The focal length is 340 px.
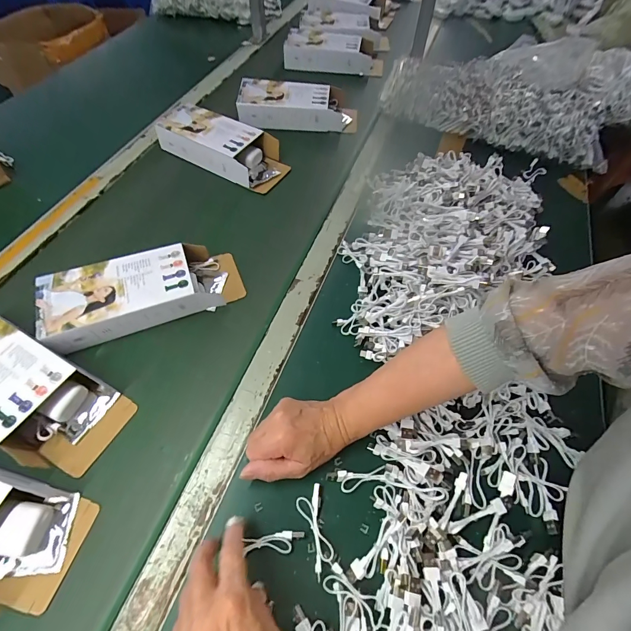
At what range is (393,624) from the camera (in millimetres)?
297

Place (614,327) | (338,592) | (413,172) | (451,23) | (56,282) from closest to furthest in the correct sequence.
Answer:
(614,327) < (338,592) < (56,282) < (413,172) < (451,23)

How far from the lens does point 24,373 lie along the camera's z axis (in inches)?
15.25

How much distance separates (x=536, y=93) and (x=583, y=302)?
62.4 cm

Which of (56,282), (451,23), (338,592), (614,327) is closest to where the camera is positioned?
(614,327)

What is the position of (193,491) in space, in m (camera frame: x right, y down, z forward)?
(-0.132, 0.190, 0.370)

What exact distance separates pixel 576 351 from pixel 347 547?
277 mm

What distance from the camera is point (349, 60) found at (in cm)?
83.4

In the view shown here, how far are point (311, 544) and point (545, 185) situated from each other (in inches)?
28.92

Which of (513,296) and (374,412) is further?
(374,412)

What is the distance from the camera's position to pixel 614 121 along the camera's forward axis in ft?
2.414

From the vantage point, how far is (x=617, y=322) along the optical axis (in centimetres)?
21.1

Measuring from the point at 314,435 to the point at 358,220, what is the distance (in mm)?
357

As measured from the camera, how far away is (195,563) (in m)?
0.284

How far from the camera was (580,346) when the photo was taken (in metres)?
0.230

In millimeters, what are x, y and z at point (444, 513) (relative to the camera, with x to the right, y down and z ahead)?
(135, 207, 357)

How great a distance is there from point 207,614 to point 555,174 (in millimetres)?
855

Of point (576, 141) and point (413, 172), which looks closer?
point (413, 172)

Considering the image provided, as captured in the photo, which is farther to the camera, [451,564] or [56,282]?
[56,282]

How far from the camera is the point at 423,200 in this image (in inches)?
20.66

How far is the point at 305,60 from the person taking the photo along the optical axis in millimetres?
879

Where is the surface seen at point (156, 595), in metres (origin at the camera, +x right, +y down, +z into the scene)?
(-0.150, 0.265, 0.324)

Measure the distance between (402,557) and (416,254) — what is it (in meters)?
0.344
